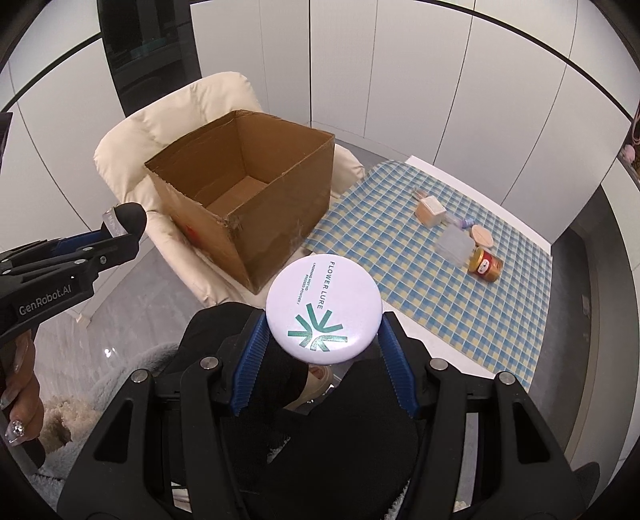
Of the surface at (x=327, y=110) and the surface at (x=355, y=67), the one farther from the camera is the surface at (x=327, y=110).
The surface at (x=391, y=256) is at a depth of 49.2 centimetres.
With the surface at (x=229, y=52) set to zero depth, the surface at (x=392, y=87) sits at 28.4 centimetres.
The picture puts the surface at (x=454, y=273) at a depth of 46.9 centimetres.
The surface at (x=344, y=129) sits 149.3 centimetres from the camera.
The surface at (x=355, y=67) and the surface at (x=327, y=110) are 39.4 centimetres apart.
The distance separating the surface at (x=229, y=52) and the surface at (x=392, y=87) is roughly 85.3 centimetres.
